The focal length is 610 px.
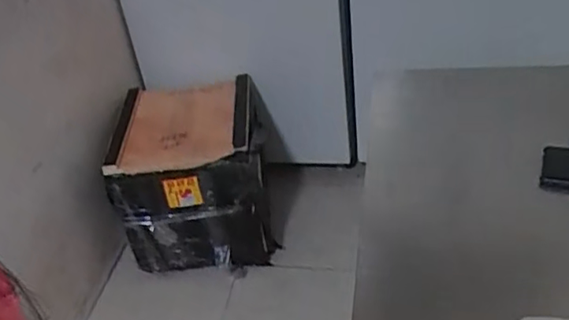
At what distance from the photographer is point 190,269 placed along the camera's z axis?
1.742m

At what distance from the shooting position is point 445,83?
1.214 meters

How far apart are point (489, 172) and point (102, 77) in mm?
1151

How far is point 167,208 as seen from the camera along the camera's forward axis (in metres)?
1.649

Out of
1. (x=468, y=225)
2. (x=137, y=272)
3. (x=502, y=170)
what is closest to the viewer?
(x=502, y=170)

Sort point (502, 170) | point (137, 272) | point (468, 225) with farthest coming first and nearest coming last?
point (137, 272) → point (468, 225) → point (502, 170)

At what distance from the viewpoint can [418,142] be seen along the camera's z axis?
149.9 centimetres

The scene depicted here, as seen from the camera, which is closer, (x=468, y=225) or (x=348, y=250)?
(x=468, y=225)

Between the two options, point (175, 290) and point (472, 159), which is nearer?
point (472, 159)

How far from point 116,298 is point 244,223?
0.428 metres

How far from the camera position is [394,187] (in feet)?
5.536

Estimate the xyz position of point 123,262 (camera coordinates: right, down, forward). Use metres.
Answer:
(-0.485, 0.310, 1.823)

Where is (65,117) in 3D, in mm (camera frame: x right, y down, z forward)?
(-659, -127, 1820)

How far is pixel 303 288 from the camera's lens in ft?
5.560

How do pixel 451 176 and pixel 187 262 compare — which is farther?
pixel 187 262

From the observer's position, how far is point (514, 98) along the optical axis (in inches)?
45.12

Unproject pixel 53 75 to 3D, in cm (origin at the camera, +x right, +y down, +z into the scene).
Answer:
(-70.6, -25.9, 185.5)

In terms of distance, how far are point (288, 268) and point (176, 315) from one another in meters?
0.340

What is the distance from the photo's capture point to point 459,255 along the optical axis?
5.445ft

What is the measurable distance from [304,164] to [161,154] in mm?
592

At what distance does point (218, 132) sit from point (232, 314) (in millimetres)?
524

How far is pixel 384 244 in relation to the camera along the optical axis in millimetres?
1827

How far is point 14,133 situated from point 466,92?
48.68 inches
